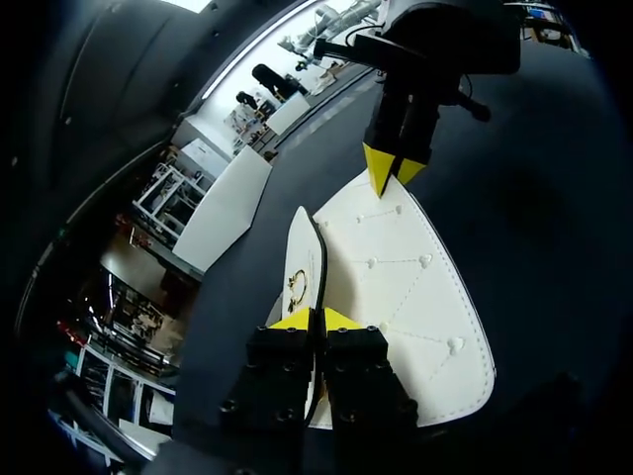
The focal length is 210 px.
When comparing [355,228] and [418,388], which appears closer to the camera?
[418,388]

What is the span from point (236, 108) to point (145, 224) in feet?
12.971

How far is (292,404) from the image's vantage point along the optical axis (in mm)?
50

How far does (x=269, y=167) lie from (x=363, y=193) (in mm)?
707

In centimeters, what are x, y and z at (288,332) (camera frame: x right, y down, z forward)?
(-1.2, 4.3, 8.6)

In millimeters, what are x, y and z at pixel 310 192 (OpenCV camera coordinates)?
(-12, -86, 406)

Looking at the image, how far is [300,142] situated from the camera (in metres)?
0.764

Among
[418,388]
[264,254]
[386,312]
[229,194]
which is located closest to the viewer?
[418,388]

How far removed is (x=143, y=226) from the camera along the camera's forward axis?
2.308 meters

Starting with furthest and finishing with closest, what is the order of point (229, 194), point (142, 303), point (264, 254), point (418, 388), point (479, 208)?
1. point (142, 303)
2. point (229, 194)
3. point (264, 254)
4. point (479, 208)
5. point (418, 388)

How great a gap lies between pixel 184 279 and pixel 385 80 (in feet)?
12.601

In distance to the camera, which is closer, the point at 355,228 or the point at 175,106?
the point at 355,228

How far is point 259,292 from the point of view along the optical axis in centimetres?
32.3

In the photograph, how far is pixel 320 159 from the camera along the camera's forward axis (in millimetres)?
478

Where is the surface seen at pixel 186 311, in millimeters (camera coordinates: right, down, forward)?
(-2522, 1463, 3326)

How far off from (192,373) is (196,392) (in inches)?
2.59

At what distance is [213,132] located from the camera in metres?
4.837

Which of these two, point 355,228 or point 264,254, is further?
point 264,254

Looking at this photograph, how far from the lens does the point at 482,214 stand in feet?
0.452

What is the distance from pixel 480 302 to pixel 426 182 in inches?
5.70

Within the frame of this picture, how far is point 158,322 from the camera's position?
2.948 metres

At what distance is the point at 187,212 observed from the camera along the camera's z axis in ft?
10.954

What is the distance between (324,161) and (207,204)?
1.045ft
